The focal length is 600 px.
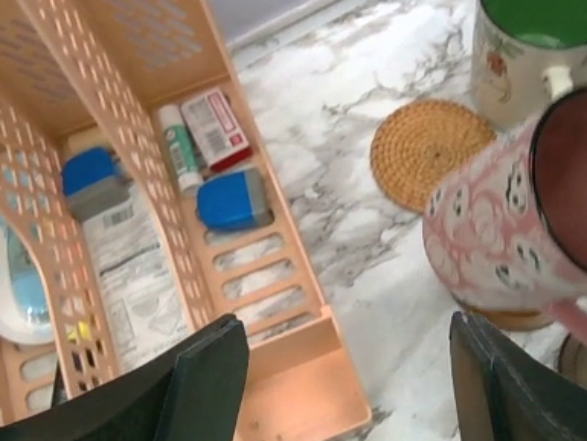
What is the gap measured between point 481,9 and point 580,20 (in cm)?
11.0

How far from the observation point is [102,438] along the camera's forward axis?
77mm

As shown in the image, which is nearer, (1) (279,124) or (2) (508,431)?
(2) (508,431)

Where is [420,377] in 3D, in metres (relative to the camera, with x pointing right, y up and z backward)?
(0.092, -0.114, -0.422)

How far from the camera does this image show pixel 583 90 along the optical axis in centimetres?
23.6

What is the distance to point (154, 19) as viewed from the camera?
46.2 centimetres

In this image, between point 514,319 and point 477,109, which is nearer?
point 514,319

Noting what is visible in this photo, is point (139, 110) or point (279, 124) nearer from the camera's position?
point (139, 110)

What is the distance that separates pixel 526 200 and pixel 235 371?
0.142 m

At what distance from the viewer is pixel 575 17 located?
46.0 cm

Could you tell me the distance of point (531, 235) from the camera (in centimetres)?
22.9

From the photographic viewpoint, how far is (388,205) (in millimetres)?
482

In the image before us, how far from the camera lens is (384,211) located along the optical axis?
1.574ft

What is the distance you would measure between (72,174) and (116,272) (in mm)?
91

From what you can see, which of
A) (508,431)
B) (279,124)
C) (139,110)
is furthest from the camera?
(279,124)

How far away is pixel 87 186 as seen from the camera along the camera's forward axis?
494 mm

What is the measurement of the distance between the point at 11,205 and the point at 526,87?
358 mm

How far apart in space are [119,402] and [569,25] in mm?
492

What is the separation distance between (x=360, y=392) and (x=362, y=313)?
0.259 ft

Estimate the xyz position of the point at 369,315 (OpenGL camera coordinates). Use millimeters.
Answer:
(58, -72, -447)

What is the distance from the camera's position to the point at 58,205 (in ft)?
1.579

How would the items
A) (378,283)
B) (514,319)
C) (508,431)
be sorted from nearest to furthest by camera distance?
(508,431) → (514,319) → (378,283)

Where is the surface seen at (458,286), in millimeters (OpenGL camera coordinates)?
(88, -35, -311)
